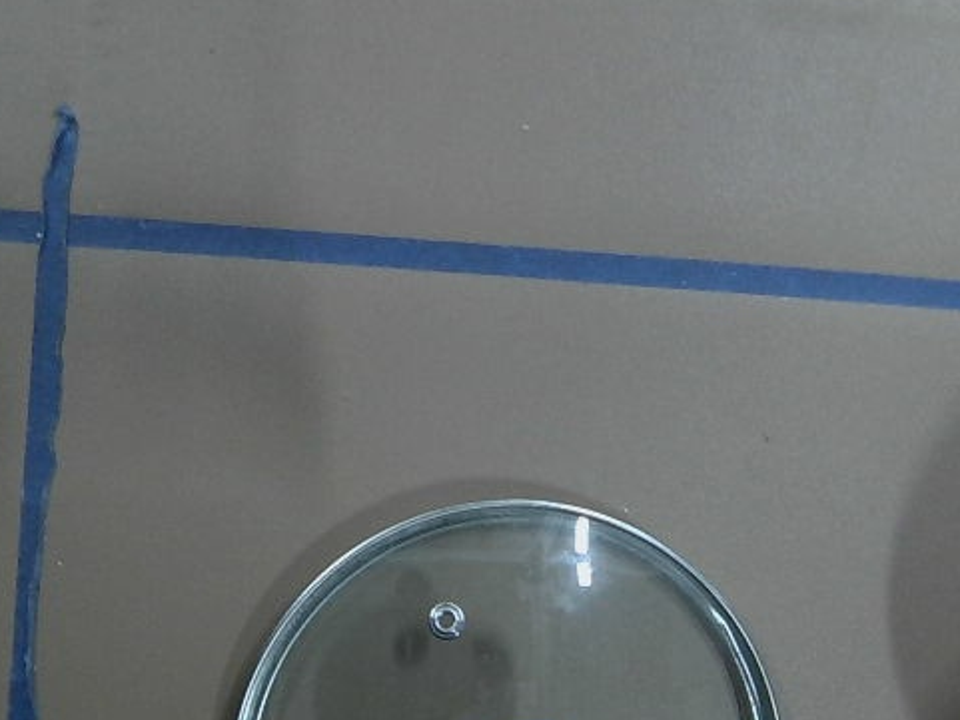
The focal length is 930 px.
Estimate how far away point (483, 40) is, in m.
0.296
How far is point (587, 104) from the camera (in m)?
0.299
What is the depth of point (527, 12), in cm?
29.7
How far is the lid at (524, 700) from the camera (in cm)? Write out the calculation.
True size ≈ 16.7 cm
Edges: (244, 700), (771, 700)
Size in pixels = 771 - 244 = 527 px
Depth = focal length * true size / size in pixels = 930 * 16.7 / 527 = 29.5 cm
